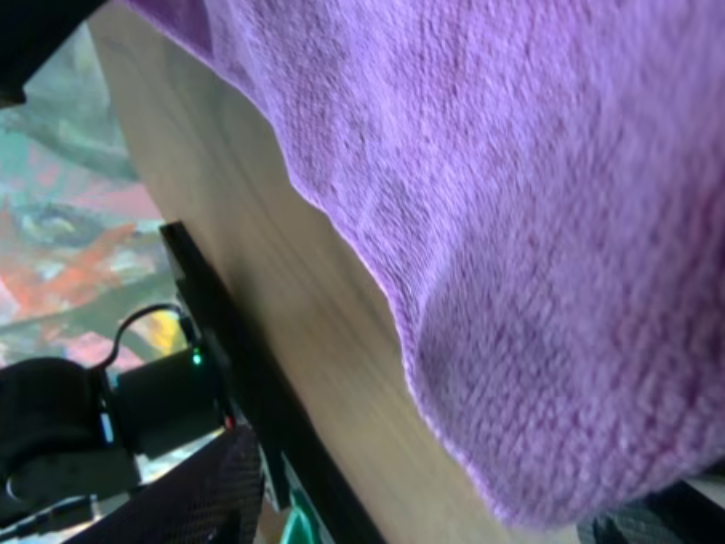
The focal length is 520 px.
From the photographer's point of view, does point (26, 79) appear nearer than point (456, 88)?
No

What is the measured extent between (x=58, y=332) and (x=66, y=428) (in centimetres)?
105.1

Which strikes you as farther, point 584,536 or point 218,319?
point 218,319

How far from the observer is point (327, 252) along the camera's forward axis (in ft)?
0.592

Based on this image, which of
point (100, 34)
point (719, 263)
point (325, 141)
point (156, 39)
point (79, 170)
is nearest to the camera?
point (719, 263)

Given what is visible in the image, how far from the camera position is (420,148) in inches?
3.97

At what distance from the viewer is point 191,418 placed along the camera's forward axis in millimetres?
354

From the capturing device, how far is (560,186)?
0.229 ft

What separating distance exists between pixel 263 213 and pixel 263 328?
106 mm

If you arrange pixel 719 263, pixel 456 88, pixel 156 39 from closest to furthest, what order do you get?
1. pixel 719 263
2. pixel 456 88
3. pixel 156 39

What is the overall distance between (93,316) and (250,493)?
4.272 ft

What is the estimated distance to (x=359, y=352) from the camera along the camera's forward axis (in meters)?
0.184

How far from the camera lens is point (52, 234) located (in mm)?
1116

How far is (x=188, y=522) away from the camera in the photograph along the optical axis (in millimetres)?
68

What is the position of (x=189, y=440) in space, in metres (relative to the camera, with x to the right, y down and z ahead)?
(-0.114, 0.113, 0.358)

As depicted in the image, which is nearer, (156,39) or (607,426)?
(607,426)

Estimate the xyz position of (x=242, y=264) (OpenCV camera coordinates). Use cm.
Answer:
(-6.9, -0.4, 31.3)

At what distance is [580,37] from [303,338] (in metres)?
0.200

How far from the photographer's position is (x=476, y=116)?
3.27 inches

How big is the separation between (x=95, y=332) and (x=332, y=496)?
46.07 inches

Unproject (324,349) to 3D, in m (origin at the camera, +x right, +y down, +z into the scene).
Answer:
(-0.016, 0.033, 0.222)

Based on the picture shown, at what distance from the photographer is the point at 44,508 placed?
1.008 ft
